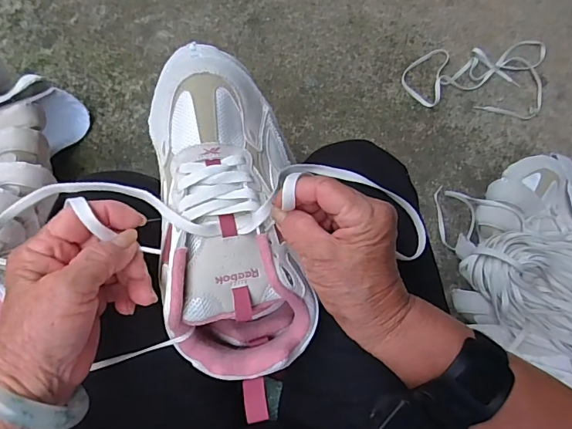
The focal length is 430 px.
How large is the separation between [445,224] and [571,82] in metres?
0.39

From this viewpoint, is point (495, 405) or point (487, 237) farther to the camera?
point (487, 237)

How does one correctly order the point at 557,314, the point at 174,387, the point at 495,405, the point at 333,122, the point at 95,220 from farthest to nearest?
1. the point at 333,122
2. the point at 557,314
3. the point at 174,387
4. the point at 95,220
5. the point at 495,405

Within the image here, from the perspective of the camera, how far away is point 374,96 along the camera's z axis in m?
0.83

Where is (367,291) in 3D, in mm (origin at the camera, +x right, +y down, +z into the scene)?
(48, 46, 254)

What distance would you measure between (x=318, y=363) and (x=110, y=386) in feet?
0.53

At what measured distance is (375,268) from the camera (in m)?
0.26

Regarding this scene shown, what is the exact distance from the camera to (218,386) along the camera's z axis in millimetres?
369

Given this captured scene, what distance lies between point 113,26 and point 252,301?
800 millimetres

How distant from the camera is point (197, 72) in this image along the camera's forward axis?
0.33m

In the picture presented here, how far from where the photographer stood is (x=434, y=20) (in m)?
0.85

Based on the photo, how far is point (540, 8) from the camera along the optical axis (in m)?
0.84

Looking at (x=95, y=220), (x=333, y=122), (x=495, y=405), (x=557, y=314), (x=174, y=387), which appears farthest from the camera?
(x=333, y=122)

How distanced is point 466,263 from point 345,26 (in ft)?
1.73

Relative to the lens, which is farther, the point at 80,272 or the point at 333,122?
the point at 333,122

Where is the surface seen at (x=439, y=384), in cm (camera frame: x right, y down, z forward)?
(9.0, 10.0, 24.9)

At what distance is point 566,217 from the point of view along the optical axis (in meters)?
0.64

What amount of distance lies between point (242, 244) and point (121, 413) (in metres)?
0.17

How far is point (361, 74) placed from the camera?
840 mm

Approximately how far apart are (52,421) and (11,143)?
0.57m

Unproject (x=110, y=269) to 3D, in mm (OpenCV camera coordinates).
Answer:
(-105, 33, 272)

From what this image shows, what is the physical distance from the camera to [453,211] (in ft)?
2.57

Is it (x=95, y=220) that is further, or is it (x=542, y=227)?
(x=542, y=227)
